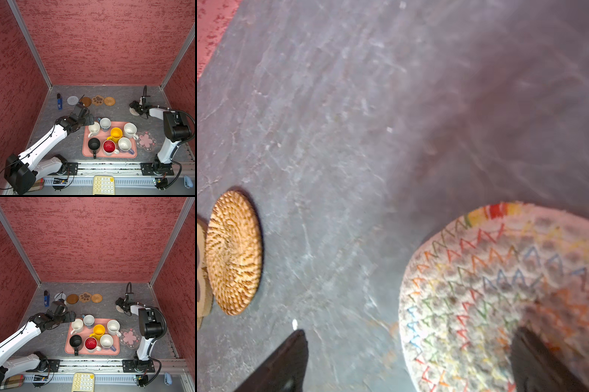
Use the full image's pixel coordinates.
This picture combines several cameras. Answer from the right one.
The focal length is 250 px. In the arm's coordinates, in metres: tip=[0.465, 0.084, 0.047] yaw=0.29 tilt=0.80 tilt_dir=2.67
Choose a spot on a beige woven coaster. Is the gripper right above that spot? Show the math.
Beige woven coaster: pixel (556, 295)
Going straight down, the gripper lands at: (436, 322)
Gap right in the picture ≈ 0.048 m
Gap up in the picture ≈ 0.019 m
Picture right, in the arm's axes = (cos(yaw), sin(yaw)) = (cos(0.29), sin(0.29)) = (0.958, 0.286)
Picture up, in the arm's axes = (-sin(yaw), cos(yaw)) = (-0.286, 0.958)
Move = gap right × picture right + gap up × picture up = 0.048 × (0.958, 0.286) + 0.019 × (-0.286, 0.958) = (0.041, 0.032) m
Target = tip + move = (0.465, 0.084) + (0.041, 0.032) = (0.506, 0.116) m
Distance to move = √(0.041² + 0.032²) = 0.052 m
Lined up (within 0.02 m)? 0.052 ≥ 0.02, so no
